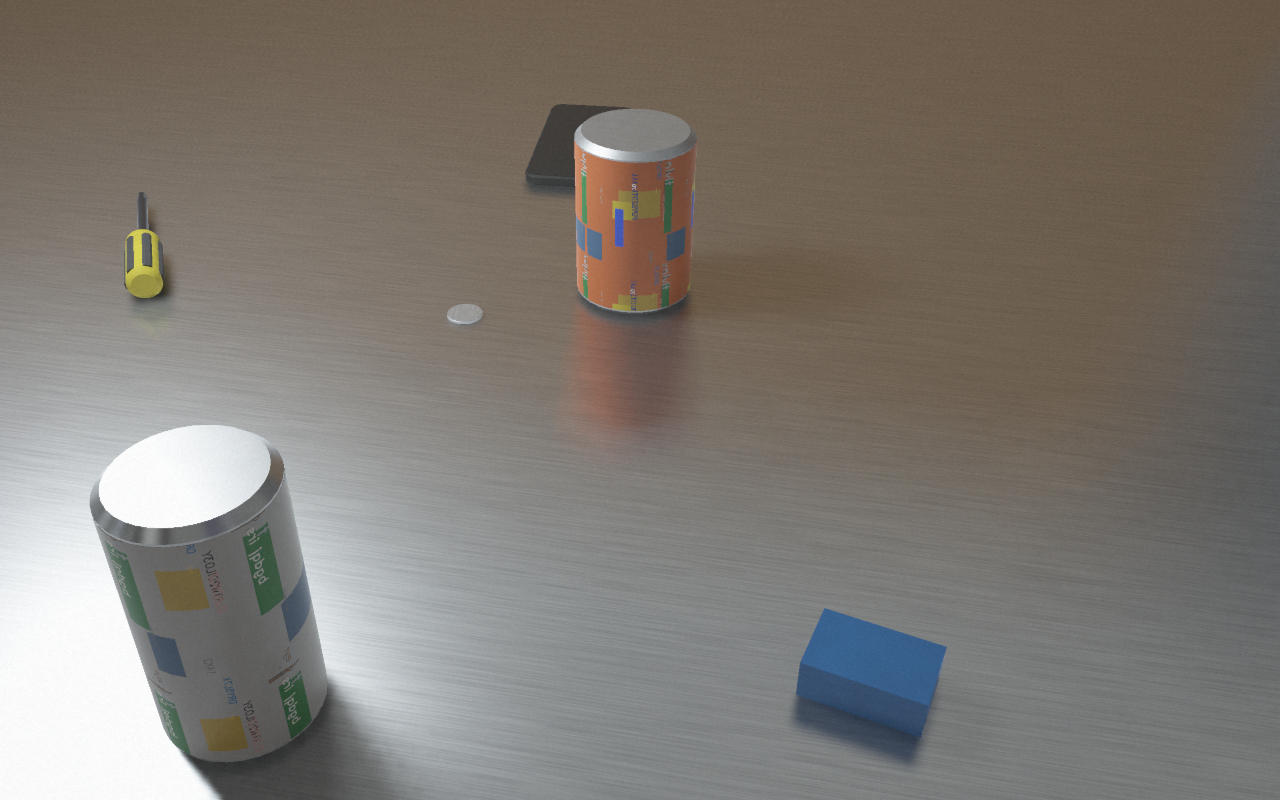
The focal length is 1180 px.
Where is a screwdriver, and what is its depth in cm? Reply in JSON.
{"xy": [143, 256], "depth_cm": 75.0}
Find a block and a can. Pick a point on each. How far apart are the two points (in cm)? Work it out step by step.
Block: at (871, 671), depth ≈ 48.1 cm
Can: at (213, 588), depth ≈ 40.8 cm
Gap in the image plane ≈ 24.7 cm
Depth gap = 48.1 - 40.8 = 7.3 cm
Distance = √(gap in the image plane² + depth gap²) = √(24.7² + 7.3²) = 25.8 cm
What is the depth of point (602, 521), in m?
0.58
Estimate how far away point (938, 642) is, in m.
0.52
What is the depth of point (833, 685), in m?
0.48
